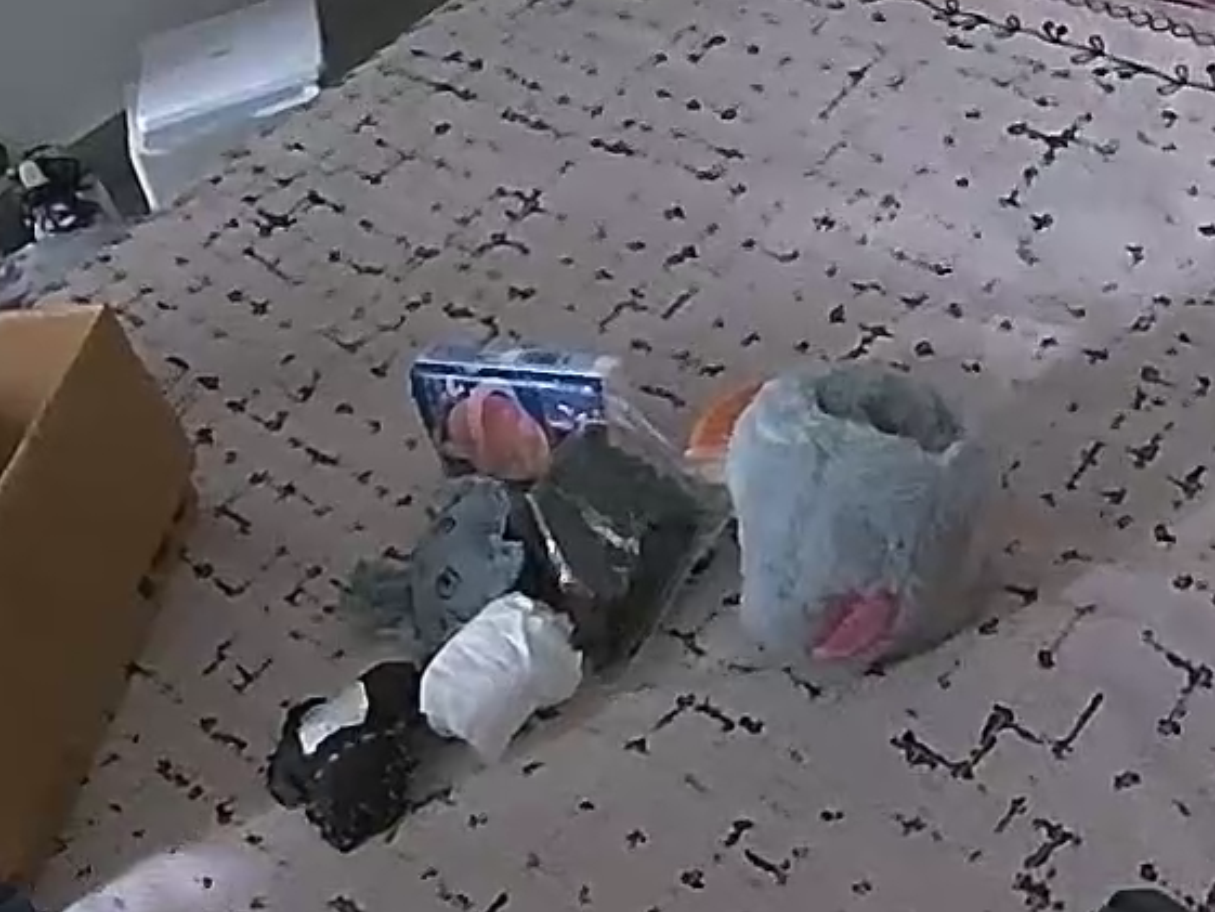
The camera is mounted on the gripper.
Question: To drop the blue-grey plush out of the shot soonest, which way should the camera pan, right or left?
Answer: left

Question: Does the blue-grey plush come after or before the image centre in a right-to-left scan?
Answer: before

